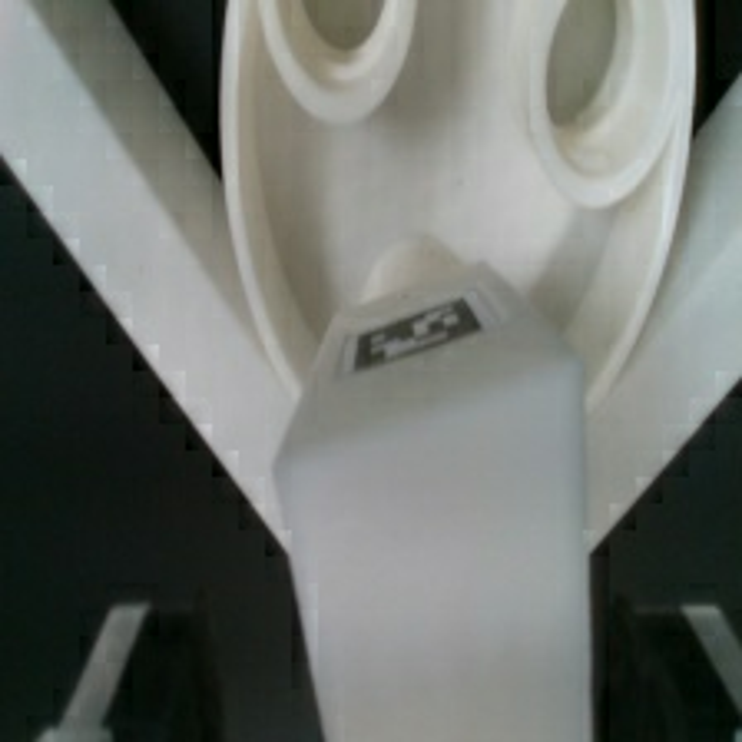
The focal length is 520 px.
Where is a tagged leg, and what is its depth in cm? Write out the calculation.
Pixel: (432, 465)
Edges: (284, 512), (582, 500)
Size in the image = √((582 − 284)² + (512 − 500)²) = 298 px
True size ≈ 3.6 cm
Distance = focal length × true size / size in the image = 520 × 3.6 / 298 = 6.3 cm
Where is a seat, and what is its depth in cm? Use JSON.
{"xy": [415, 150], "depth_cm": 13.8}
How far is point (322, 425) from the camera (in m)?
0.07
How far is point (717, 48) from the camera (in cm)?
13.7
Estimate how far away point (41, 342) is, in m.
0.16
